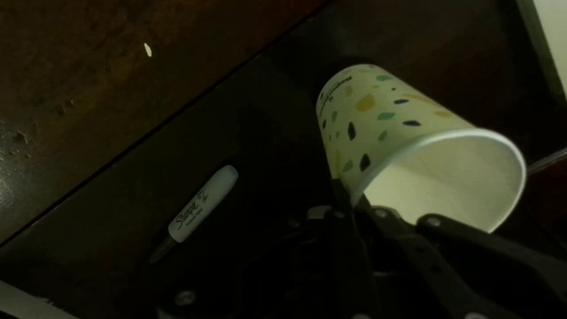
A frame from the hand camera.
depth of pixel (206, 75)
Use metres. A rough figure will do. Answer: around 0.23 m
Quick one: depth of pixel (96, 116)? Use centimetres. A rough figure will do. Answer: around 25 cm
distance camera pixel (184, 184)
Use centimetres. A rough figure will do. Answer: around 28 cm
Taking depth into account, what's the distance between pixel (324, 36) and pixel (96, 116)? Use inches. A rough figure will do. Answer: around 7 in
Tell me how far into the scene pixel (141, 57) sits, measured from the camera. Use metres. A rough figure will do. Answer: around 0.22 m
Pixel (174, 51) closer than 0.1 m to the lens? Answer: no
